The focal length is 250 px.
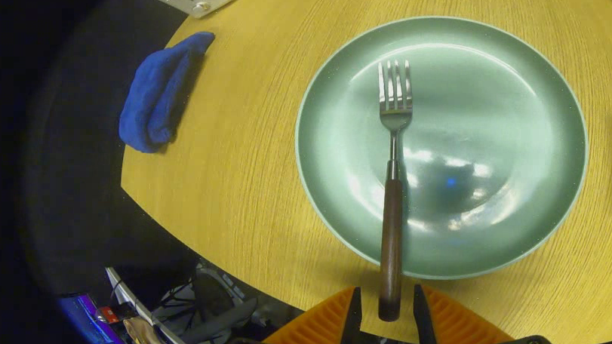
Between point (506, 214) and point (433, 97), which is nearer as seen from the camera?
point (506, 214)

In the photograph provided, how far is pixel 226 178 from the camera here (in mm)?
267

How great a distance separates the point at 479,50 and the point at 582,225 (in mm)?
183

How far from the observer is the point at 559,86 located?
9.3 cm

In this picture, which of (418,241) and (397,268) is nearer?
(397,268)

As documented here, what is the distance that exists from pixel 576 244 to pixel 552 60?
185mm

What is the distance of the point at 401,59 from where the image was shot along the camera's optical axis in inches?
6.78

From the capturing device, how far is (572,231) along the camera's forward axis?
96 mm

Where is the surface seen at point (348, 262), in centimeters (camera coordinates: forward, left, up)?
(19.0, -3.2, -8.5)

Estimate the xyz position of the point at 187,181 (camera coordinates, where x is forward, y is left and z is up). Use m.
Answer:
(0.307, 0.162, -0.010)

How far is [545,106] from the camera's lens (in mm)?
110

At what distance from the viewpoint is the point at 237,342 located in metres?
0.074

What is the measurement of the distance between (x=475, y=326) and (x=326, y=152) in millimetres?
164

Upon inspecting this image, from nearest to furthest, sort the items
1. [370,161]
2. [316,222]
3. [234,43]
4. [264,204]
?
[370,161] < [316,222] < [264,204] < [234,43]

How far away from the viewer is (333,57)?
6.88 inches

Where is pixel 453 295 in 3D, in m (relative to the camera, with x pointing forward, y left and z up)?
(0.141, -0.106, -0.109)

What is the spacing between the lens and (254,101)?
0.838 ft

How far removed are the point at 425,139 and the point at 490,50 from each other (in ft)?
0.343

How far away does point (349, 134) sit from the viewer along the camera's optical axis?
19.0cm

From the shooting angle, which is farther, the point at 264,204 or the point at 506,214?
the point at 264,204

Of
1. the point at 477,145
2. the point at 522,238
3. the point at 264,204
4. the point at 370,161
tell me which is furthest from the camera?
the point at 264,204

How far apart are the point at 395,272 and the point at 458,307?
49 mm
